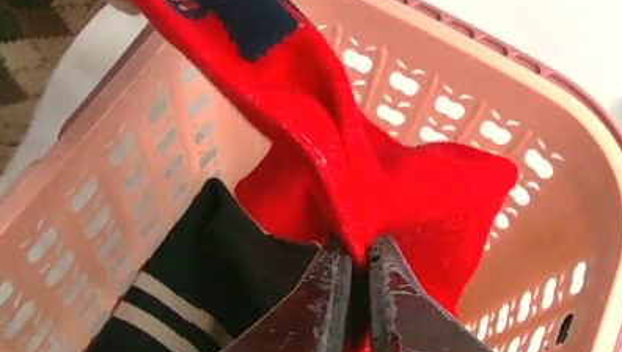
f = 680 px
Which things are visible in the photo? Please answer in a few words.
Pink basket, red cloth item, black striped fabric, gripper jaws

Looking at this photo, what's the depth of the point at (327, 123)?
0.129 metres.

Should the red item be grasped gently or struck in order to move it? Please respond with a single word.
Grasped

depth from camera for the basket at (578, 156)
0.256 metres.

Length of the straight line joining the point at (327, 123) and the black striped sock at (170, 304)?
0.226 metres.

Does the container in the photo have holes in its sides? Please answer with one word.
Yes

